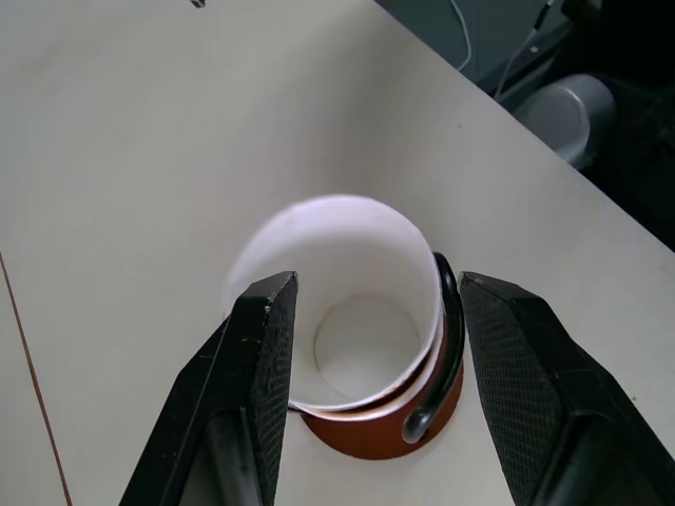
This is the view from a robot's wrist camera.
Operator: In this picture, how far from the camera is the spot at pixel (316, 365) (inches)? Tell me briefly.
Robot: Around 9.8 inches.
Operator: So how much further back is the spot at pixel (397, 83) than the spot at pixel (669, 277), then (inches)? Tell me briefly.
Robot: The spot at pixel (397, 83) is 3.3 inches farther back.
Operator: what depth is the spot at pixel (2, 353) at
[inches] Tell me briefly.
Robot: Roughly 11.6 inches from the viewpoint.
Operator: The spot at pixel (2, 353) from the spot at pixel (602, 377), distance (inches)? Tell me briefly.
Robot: Approximately 14.5 inches.
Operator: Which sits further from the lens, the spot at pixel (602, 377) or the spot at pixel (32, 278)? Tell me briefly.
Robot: That would be the spot at pixel (32, 278).
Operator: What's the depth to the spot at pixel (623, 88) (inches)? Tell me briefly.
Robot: About 14.8 inches from the camera.
